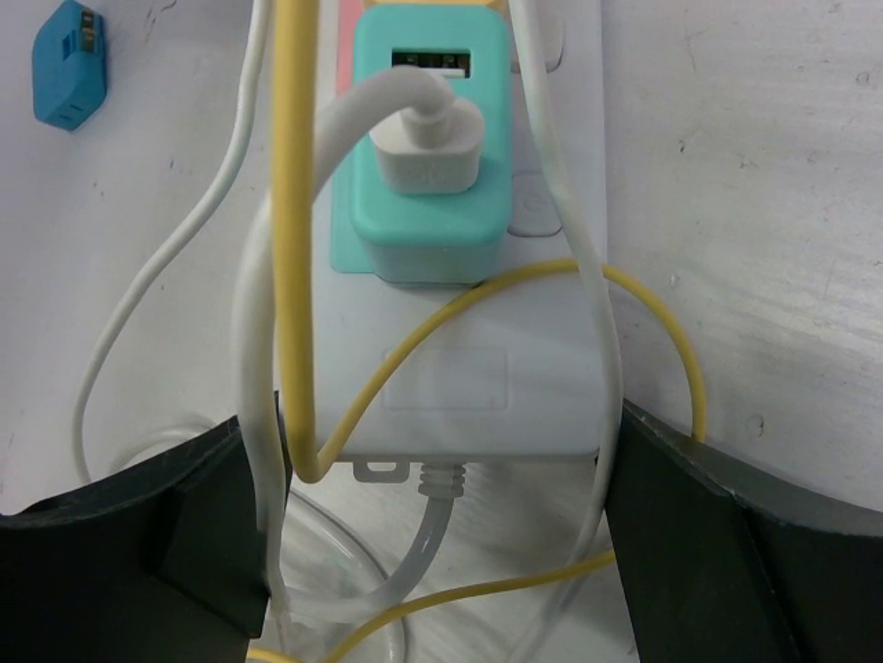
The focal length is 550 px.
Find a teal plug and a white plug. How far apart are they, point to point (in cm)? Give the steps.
Teal plug: at (436, 238), depth ~ 8.5 cm
White plug: at (428, 152), depth ~ 7.5 cm
Difference across the image ~ 1.0 cm
Depth difference = 8.5 - 7.5 = 1.0 cm
Distance = sqrt(difference across the image**2 + depth difference**2) = sqrt(1.0**2 + 1.0**2) = 1.4 cm
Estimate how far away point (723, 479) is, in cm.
8.6
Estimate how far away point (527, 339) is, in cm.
11.7
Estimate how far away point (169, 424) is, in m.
0.256
